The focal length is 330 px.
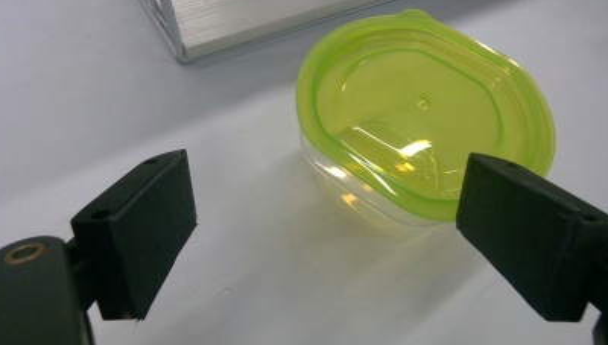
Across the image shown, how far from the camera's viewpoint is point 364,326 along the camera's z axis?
0.146 metres

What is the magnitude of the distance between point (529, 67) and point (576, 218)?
0.773 feet

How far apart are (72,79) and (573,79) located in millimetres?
350

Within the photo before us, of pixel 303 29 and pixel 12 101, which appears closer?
pixel 12 101

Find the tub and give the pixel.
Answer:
(418,137)

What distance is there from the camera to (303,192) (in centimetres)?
17.8

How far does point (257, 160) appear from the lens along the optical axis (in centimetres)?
18.5

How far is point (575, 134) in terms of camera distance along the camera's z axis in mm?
221

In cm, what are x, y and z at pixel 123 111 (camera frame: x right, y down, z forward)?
(-10.6, -3.6, 19.4)

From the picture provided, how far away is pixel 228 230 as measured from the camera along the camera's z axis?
0.163 meters

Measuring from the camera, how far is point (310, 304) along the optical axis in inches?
5.83

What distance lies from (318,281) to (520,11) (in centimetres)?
29.6

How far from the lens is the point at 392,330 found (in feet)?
0.480

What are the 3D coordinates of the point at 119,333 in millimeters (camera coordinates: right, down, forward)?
(-77, 67, 136)

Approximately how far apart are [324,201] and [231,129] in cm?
6.9

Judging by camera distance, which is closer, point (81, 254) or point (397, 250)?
point (81, 254)

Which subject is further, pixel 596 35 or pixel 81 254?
pixel 596 35

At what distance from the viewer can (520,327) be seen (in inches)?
6.01
